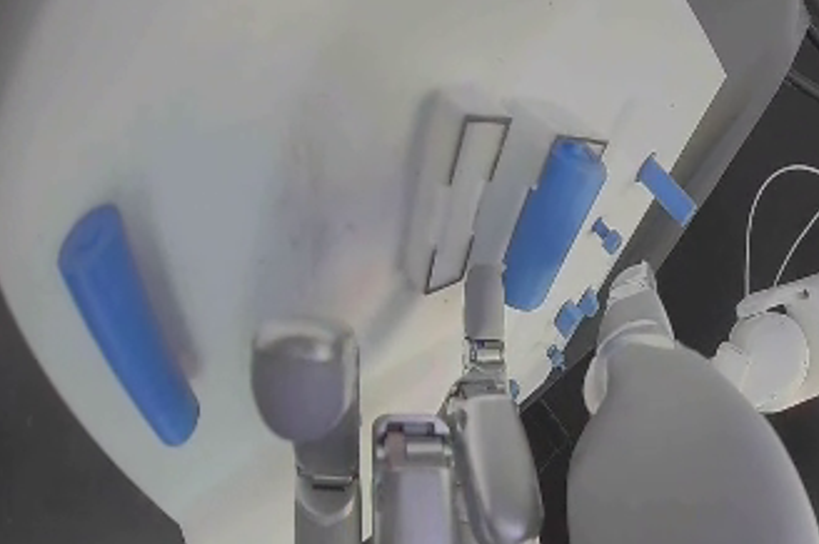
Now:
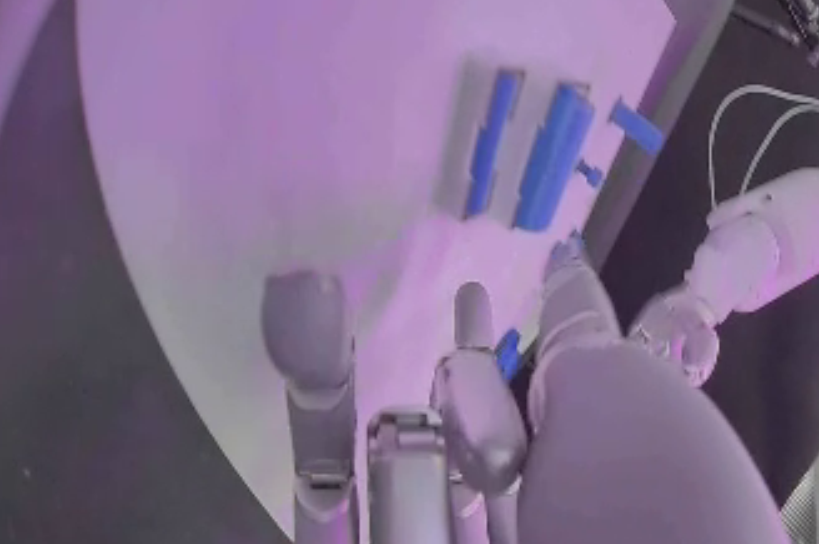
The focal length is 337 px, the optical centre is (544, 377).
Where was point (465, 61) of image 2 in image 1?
[428, 101]
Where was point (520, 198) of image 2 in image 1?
[505, 268]
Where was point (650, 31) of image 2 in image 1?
[698, 84]
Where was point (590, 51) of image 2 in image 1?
[616, 99]
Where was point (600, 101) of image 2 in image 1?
[622, 159]
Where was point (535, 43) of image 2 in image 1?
[536, 83]
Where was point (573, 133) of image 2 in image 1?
[575, 199]
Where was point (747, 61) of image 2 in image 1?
[797, 134]
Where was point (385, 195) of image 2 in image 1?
[321, 259]
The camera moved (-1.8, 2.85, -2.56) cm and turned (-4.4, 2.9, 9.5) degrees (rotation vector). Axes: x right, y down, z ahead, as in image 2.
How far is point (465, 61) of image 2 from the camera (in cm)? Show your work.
In image 1: (428, 101)
Lens distortion: too large to triangulate
Estimated depth ≈ 9.6 cm
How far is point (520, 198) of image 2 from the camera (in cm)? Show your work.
In image 1: (505, 268)
Lens distortion: too large to triangulate
Estimated depth ≈ 15.8 cm
